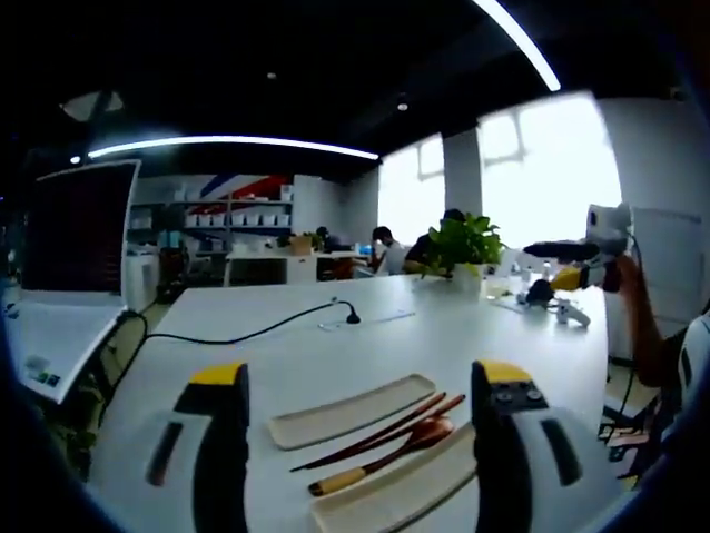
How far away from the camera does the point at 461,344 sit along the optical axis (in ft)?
1.479

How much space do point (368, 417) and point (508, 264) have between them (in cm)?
144.5

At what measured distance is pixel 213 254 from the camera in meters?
3.918

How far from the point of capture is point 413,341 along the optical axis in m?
0.482

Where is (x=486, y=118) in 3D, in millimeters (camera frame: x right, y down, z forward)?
(1578, -1783, 2054)

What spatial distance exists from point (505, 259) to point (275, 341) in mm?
1371

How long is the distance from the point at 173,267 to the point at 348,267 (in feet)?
8.970

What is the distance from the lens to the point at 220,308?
2.078ft

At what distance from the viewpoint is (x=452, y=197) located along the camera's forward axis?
269.3 cm

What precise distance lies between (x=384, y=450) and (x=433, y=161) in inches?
135.72

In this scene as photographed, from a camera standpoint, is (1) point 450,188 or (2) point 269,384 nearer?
(2) point 269,384

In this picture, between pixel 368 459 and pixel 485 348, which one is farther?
pixel 485 348

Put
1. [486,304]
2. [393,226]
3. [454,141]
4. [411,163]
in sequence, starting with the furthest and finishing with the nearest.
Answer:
1. [393,226]
2. [411,163]
3. [454,141]
4. [486,304]

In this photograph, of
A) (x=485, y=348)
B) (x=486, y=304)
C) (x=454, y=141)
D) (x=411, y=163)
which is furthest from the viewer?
(x=411, y=163)

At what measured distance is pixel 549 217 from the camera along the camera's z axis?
1.679 meters

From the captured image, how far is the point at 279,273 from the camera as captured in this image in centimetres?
305.0

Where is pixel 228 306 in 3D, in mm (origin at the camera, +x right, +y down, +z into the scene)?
(-408, 130, 667)

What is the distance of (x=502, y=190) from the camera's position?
6.980 ft

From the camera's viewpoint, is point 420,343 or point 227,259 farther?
point 227,259

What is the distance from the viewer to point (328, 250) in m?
3.251

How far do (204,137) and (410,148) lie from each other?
324.9 cm

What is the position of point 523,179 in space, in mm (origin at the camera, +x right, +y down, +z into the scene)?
(1789, -919, 1875)

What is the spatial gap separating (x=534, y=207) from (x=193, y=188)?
18.298ft
